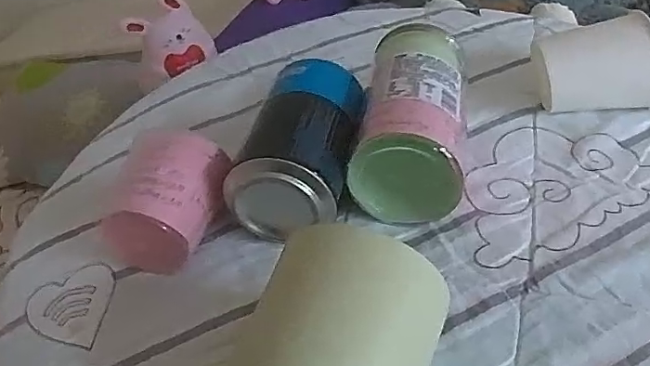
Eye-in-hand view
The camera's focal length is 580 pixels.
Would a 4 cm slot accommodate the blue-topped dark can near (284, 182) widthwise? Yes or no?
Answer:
no
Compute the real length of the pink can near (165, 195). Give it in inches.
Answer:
approx. 3.4 in
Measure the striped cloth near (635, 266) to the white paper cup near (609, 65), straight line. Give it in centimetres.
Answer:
approx. 14.8 cm
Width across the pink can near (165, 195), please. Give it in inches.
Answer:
approx. 2.4 in
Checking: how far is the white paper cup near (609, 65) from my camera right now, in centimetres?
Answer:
approx. 32.3 cm
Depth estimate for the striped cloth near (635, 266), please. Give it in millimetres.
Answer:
approx. 264 mm
